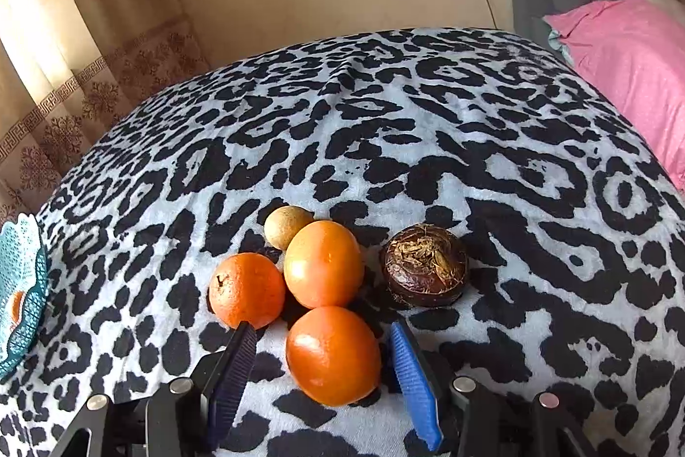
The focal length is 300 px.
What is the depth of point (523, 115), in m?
0.19
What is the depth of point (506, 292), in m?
0.13
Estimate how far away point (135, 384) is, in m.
0.14
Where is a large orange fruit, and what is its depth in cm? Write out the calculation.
Pixel: (324, 263)
Opposite edges: (283, 266), (363, 261)
Size in the image = √((363 − 283)² + (266 − 261)²) = 80 px
Actual size ≈ 3.6 cm
Distance from the camera = focal length × actual size ÷ size in the image = 300 × 3.6 ÷ 80 = 13.5 cm
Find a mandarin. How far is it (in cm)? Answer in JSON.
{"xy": [247, 290], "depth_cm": 13.3}
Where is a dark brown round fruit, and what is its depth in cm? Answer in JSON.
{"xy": [426, 271], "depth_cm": 12.4}
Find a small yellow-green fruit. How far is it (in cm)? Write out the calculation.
Pixel: (287, 226)
Opposite edges: (267, 242), (300, 207)
Size in the image = √((300 − 267)² + (242 − 207)²) = 48 px
Actual size ≈ 2.7 cm
Distance from the camera = focal length × actual size ÷ size in the image = 300 × 2.7 ÷ 48 = 16.9 cm
